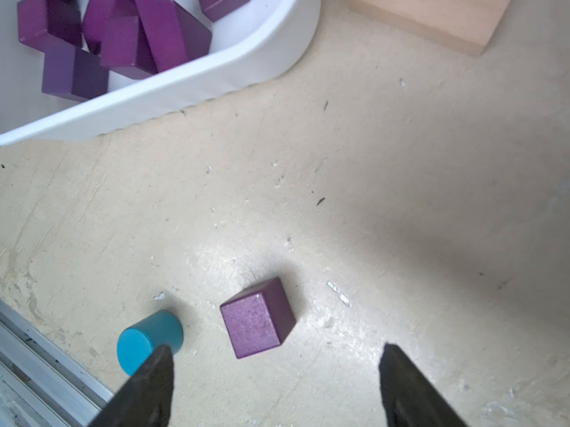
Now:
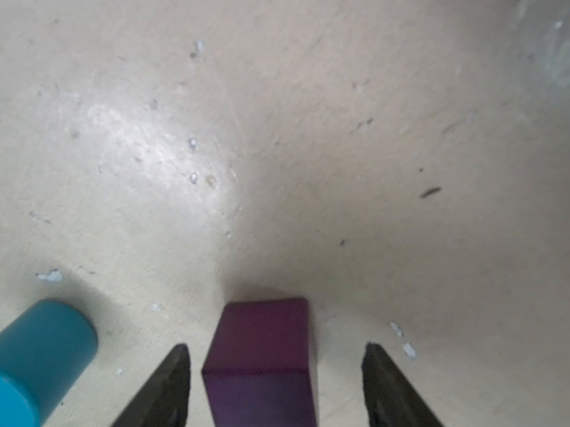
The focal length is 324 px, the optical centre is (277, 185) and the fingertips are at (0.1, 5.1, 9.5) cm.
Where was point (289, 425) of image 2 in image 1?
[263, 330]
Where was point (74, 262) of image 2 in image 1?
[169, 285]
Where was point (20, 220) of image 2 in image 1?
[146, 268]
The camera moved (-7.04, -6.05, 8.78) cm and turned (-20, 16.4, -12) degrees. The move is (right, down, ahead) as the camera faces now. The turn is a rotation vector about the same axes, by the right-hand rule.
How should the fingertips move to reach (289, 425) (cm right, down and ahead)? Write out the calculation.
Same point in image 1: (263, 330)
Lens distortion: small
Without the rotation = (263, 330) rotated by (20, -16.4, 12) degrees = (153, 198)
Disparity in y = 198 - 425 = -227 px
Pixels from centre = 198 - 185 = 13 px
Depth = (focal length * move down - pixels from centre * move ahead) / disparity = (324 * (-6.05) - 13 * 8.78) / (-227) = (-1960.2 - 114.14) / (-227) = -2074.34 / (-227) = 9.1 cm
Right of the camera: about 0.3 cm
Down from the camera: about 6.3 cm
From the fingertips = (right, down, depth) - fingertips = (0.3, 6.3, 9.1) - (0.1, 5.1, 9.5) = (0.2, 1.2, -0.4) cm
Between the fingers? yes
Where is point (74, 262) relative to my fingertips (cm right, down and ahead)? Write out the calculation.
Same point in image 1: (169, 285)
Lens distortion: small
Without the rotation = (169, 285) rotated by (20, -16.4, 12) degrees = (48, 137)
Disparity in y = 137 - 262 = -125 px
Pixels from centre = 137 - 185 = -48 px
Depth = (focal length * move down - pixels from centre * move ahead) / disparity = (324 * (-6.05) - (-48) * 8.78) / (-125) = (-1960.2 - (-421.44)) / (-125) = -1538.76 / (-125) = 12.3 cm
Right of the camera: about -7.7 cm
Down from the camera: about 2.7 cm
From the fingertips = (right, down, depth) - fingertips = (-7.7, 2.7, 12.3) - (0.1, 5.1, 9.5) = (-7.8, -2.4, 2.8) cm
Between the fingers? no
